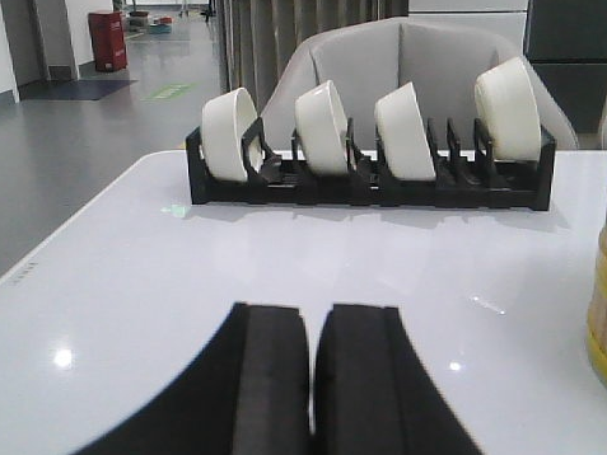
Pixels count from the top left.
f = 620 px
1. Determine whether the spot at pixel (587, 347) is positioned farther from the camera than the spot at pixel (127, 276). Answer yes or no.
No
2. Please report the distance between the lens and the spot at pixel (258, 181).
28.2 inches
3. Who's farther from the camera here, the spot at pixel (306, 343) or the spot at pixel (481, 314)?
The spot at pixel (481, 314)
4. Please report how much more distance separates the camera from the spot at pixel (345, 104) than from the spot at pixel (311, 323).
20.9 inches
5. need distance the spot at pixel (258, 181) to the spot at pixel (127, 276)
8.2 inches
